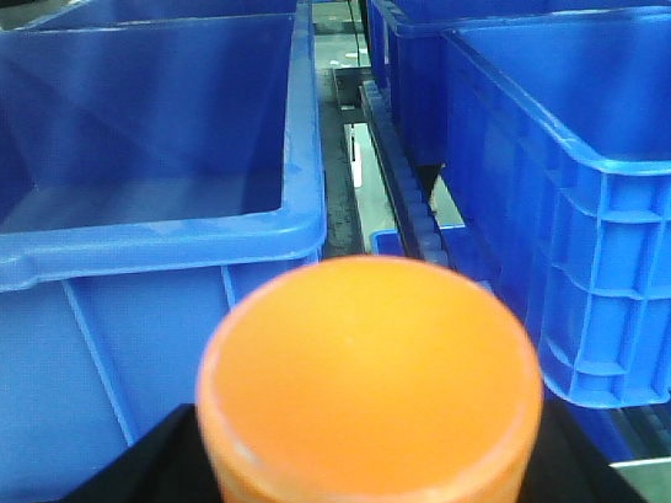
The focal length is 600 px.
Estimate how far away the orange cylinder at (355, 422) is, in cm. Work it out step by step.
Actual span: about 4.4 cm
Edge pixels: (198, 422), (540, 422)
Span in the image = 540 - 198 = 342 px
Depth = focal length * actual span / span in the image = 600 * 4.4 / 342 = 7.7 cm
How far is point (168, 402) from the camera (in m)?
0.303
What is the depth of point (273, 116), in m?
0.651
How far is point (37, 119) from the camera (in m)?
0.631
